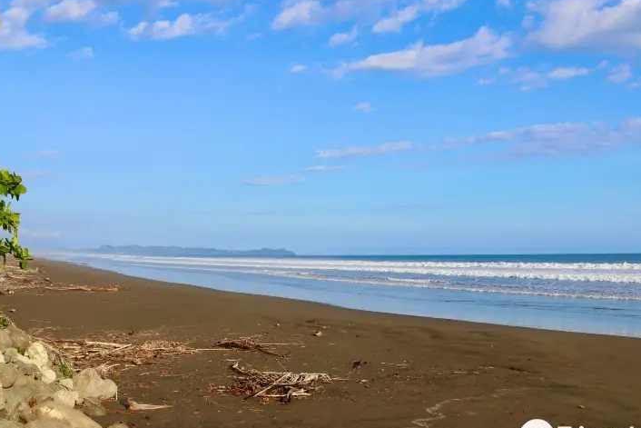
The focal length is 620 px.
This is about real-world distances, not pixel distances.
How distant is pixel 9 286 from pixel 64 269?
18.8m

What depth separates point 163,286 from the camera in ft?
81.1

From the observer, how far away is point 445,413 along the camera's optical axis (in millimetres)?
6960

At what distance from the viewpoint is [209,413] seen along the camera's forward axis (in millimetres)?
7067

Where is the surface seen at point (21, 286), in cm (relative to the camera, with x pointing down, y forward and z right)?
(244, 2086, -1004)

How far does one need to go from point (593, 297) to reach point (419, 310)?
7.30 metres

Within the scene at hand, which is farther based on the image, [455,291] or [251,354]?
[455,291]

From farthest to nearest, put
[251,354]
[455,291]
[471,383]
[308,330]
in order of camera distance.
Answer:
1. [455,291]
2. [308,330]
3. [251,354]
4. [471,383]

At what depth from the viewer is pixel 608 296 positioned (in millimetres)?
21361

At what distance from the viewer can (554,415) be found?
6.88 meters

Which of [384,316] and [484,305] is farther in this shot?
[484,305]

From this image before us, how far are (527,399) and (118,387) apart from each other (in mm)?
5131

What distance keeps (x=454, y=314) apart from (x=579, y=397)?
8.83 m

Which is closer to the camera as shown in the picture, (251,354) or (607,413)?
(607,413)

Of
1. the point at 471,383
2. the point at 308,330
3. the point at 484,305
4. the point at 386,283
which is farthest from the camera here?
the point at 386,283

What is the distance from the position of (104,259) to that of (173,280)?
165 ft

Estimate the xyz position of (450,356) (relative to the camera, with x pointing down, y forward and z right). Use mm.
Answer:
(2290, 10078, 2094)

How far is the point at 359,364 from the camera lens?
31.1ft

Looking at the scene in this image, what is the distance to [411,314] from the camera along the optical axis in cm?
1628

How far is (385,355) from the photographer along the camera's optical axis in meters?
10.2

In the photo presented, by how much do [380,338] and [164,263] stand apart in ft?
176

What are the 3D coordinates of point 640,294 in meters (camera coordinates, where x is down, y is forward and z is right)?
(2.82, 21.94, 11.18)

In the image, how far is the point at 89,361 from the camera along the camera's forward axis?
922cm
